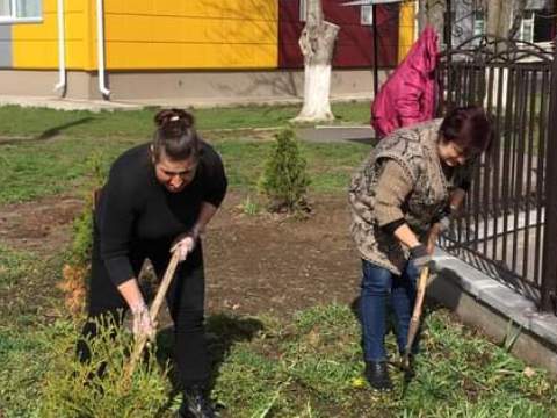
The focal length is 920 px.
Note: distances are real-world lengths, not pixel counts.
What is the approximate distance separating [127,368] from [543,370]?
203 centimetres

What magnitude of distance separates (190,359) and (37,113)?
547 inches

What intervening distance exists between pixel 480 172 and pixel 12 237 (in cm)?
334

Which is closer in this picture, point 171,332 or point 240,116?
point 171,332

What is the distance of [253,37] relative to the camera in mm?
21575

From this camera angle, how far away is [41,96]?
19.7 meters

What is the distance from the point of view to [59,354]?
9.37 feet

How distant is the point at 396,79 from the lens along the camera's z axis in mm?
5879

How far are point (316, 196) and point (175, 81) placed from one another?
12707 mm

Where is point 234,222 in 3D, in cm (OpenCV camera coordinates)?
(-33, 10, 697)

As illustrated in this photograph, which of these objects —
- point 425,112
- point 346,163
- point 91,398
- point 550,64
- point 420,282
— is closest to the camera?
point 91,398

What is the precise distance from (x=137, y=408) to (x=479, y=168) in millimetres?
3189

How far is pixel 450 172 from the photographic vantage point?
12.4 feet

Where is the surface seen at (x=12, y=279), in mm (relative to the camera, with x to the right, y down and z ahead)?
(-1571, 414, 5379)

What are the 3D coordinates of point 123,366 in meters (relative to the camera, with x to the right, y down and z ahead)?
(-0.48, 0.49, 2.84)

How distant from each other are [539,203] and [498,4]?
5267 mm

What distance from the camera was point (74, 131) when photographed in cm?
1387

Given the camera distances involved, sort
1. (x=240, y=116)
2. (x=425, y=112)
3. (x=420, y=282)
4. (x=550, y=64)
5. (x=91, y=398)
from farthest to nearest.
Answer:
(x=240, y=116) → (x=425, y=112) → (x=550, y=64) → (x=420, y=282) → (x=91, y=398)

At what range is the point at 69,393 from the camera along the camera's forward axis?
2.76 m

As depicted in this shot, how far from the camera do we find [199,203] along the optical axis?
338cm

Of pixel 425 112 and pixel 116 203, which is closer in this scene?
pixel 116 203

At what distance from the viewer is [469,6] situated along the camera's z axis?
37.1 feet
